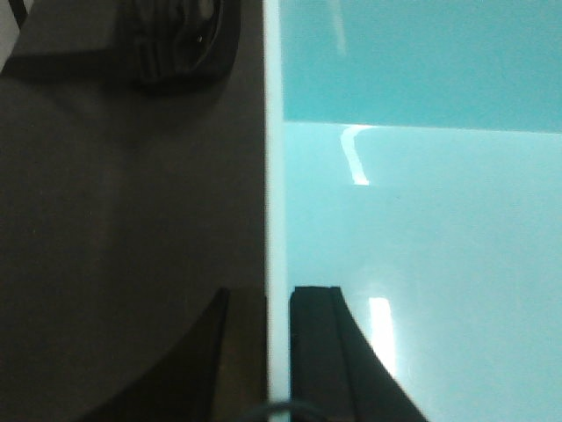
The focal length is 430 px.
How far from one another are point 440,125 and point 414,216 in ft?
0.181

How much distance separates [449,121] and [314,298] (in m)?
0.173

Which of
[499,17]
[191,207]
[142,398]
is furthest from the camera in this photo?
[191,207]

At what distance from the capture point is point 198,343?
0.087 meters

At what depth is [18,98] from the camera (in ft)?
2.134

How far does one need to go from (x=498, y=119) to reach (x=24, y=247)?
51.0 cm

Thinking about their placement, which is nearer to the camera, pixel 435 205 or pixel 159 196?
pixel 435 205

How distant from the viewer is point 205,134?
608mm

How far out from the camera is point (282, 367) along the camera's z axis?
8.2 cm

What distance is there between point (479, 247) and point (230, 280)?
1.043 ft

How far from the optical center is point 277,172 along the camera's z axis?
0.349 ft

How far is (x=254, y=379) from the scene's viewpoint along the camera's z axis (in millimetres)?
80

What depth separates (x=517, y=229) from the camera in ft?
0.704

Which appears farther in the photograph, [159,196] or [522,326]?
[159,196]

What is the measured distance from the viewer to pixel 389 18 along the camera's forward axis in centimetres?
19.2

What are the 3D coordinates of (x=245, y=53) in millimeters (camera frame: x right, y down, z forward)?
(-40, -218, 680)

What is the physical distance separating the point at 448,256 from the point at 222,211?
35.9 cm

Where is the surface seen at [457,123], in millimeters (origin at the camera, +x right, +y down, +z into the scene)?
(101, -37, 235)

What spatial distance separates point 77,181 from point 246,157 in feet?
0.726

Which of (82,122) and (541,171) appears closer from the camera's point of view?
(541,171)

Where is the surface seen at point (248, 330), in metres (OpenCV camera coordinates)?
(-0.005, 0.029, 0.091)

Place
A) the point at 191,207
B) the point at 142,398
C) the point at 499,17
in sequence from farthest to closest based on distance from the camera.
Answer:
the point at 191,207 → the point at 499,17 → the point at 142,398

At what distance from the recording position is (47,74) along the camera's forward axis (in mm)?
671
